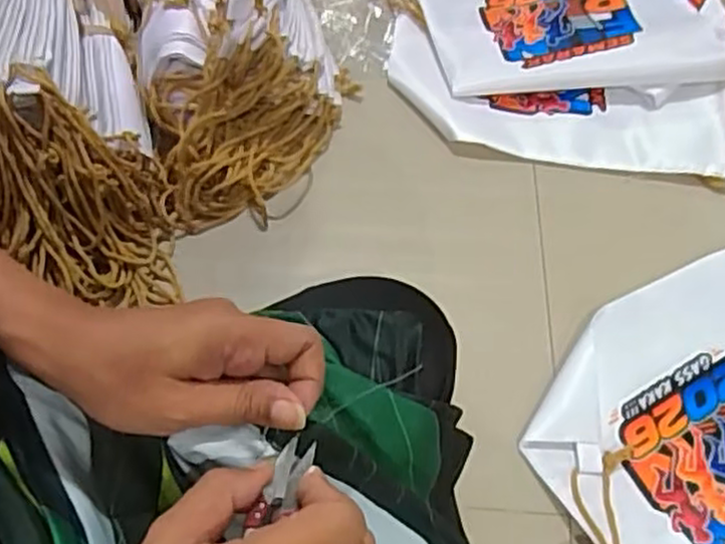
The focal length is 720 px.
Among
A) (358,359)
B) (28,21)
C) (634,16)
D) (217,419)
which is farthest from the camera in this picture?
(634,16)

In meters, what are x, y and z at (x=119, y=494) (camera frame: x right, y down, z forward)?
(-0.137, 0.125, 0.396)

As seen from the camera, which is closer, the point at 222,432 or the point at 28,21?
the point at 222,432

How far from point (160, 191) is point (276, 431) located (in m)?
0.444

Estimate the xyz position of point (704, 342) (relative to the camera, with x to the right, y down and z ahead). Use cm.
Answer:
(31.8, 6.6, 70.9)

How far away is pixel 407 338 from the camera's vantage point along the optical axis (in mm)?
533

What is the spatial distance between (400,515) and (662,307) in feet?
1.284

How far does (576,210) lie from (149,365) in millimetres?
565

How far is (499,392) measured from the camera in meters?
0.679

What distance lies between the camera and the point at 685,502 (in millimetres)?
635

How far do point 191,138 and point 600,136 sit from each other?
1.493ft

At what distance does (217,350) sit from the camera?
0.346 meters

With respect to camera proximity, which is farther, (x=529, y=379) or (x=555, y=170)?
(x=555, y=170)

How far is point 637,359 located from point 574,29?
0.415 meters

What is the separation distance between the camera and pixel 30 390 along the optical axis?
0.431 m

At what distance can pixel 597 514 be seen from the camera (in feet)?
2.046

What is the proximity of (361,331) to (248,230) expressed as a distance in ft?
0.882

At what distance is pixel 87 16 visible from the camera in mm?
778

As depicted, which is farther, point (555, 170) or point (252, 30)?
point (555, 170)

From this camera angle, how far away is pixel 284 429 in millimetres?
357

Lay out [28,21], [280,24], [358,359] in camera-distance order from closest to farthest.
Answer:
[358,359] → [28,21] → [280,24]

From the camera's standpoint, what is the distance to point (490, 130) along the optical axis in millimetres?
828

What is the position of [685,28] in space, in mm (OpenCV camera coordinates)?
(374, -285, 877)
